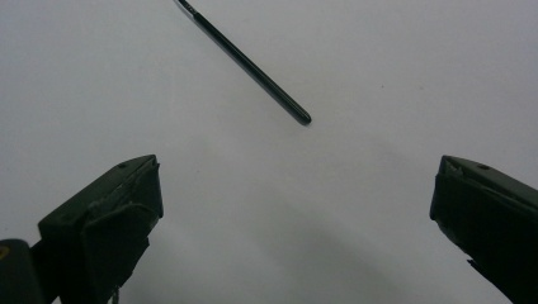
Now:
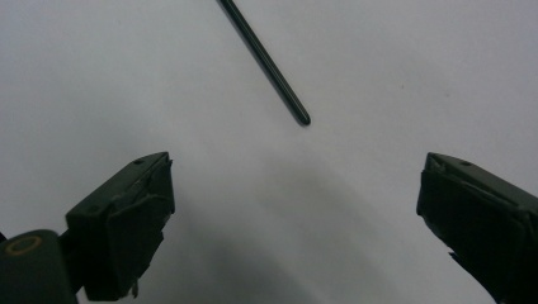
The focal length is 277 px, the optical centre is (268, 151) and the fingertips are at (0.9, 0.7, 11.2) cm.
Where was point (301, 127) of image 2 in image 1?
[302, 126]
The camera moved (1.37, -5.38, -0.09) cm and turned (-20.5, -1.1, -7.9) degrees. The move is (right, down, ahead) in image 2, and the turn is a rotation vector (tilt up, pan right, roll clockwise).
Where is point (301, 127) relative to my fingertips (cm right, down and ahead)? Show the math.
In image 1: (302, 126)
Lens distortion: small
With the camera's turn undone = (302, 126) rotated by (20.5, 1.1, 7.9) degrees = (322, 24)
Parallax in y = 24 - 127 = -103 px
Pixels from centre = 24 - 151 = -127 px
Depth = (focal length * move down - pixels from centre * move ahead) / parallax = (277 * (-5.38) - (-127) * (-0.09)) / (-103) = (-1490.26 - 11.43) / (-103) = -1501.69 / (-103) = 14.6 cm
Right of the camera = (x - centre x) * depth / focal length = (301 - 268) * 14.6 / 277 = 1.7 cm
Down from the camera = (y - centre y) * depth / focal length = (127 - 151) * 14.6 / 277 = -1.3 cm
Offset = (right, down, depth) - fingertips = (1.7, -1.3, 14.6) - (0.9, 0.7, 11.2) = (0.8, -2.0, 3.4) cm
Would closing now pinch that exact spot? no
